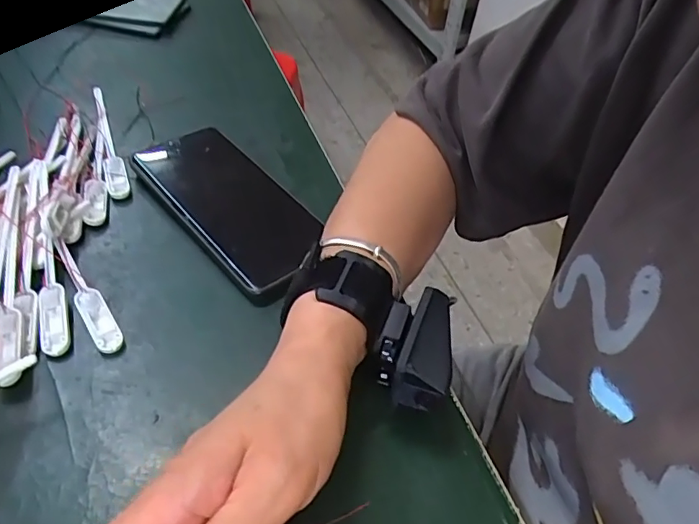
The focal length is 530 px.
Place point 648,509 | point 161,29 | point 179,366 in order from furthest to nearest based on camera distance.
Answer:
point 161,29
point 179,366
point 648,509

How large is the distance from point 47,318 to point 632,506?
1.028 feet

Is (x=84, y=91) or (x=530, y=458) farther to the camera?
(x=84, y=91)

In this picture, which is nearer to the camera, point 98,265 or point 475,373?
point 98,265

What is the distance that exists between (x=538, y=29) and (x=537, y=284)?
1097 mm

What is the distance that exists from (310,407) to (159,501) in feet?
0.20

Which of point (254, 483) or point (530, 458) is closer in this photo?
point (254, 483)

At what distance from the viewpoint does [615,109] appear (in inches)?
10.55

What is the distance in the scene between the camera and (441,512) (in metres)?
0.26

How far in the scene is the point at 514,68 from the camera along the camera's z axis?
0.30 m

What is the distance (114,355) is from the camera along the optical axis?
0.968 feet

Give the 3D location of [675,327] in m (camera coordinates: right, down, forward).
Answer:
(0.145, 0.029, 0.236)

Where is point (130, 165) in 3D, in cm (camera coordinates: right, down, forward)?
(-16.2, -7.1, 39.2)

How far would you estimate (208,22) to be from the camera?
56.9cm

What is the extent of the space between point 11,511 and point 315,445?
5.92 inches

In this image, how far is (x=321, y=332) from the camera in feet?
0.79

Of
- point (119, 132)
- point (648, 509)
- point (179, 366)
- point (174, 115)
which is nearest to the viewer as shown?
point (648, 509)

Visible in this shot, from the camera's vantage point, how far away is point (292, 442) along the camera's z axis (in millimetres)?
197

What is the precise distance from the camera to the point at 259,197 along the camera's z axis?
14.98 inches

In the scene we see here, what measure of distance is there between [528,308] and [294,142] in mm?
970

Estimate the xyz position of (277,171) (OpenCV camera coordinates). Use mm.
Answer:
(-56, -69, 407)

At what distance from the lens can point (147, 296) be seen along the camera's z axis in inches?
12.81

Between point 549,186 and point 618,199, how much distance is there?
8.8 centimetres
